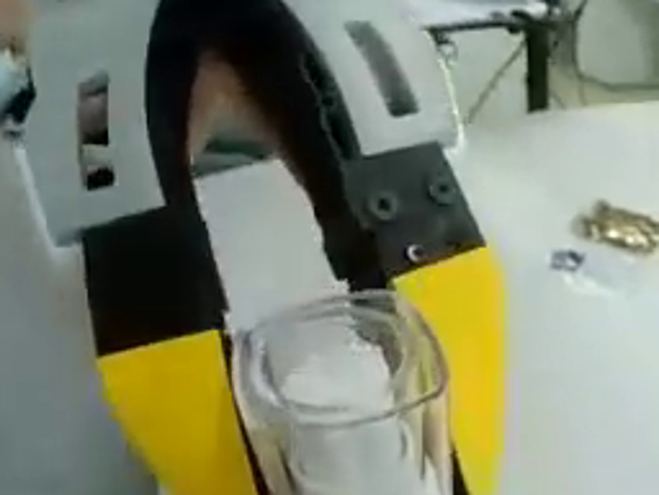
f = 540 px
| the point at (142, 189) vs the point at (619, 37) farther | the point at (619, 37) |
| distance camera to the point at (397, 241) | 9.4 centimeters |
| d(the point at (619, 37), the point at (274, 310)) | 360.0 centimeters |
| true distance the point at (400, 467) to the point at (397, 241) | 3.8 centimeters |
